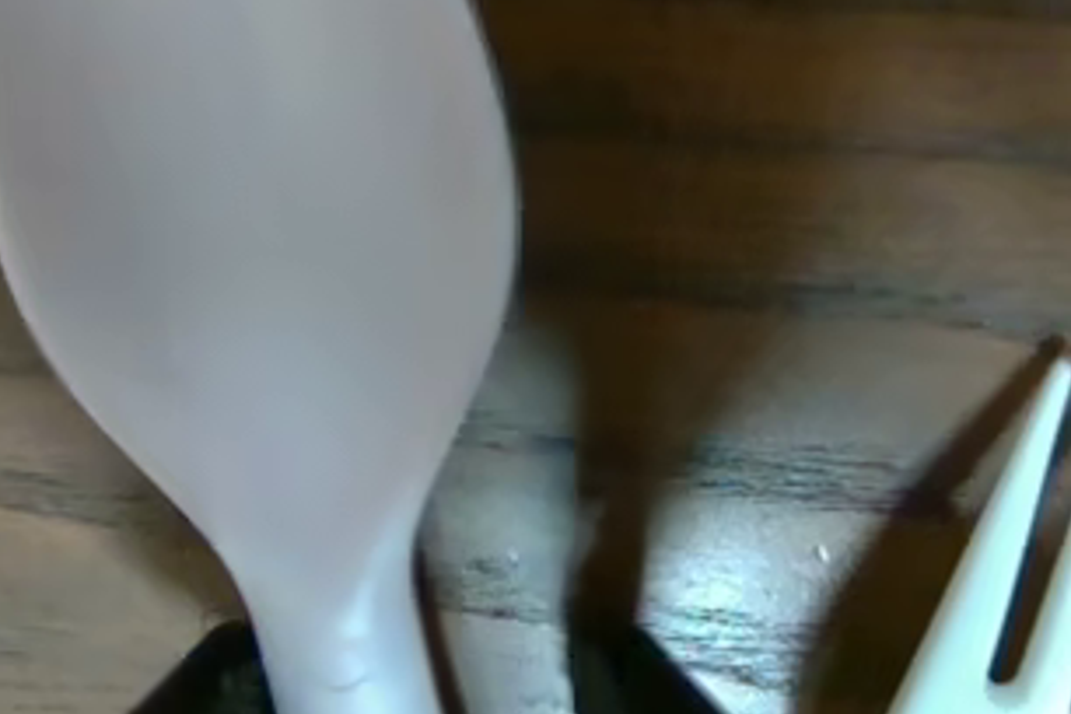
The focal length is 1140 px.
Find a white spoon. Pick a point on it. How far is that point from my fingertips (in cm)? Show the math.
Where the fingertips would meet: pixel (401, 684), depth ≈ 9.5 cm
White spoon: pixel (215, 47), depth ≈ 7.0 cm
Forward = object depth − fingertip depth = 7.0 − 9.5 = -2.5 cm
Right of the fingertips ≈ -1.1 cm
Down from the fingertips ≈ -4.8 cm
Total distance = √(forward² + right² + down²) = √((-2.5)² + (-1.1)² + (-4.8)²) = 5.5 cm
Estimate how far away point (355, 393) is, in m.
0.079
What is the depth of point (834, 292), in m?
0.079
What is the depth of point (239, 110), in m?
0.071
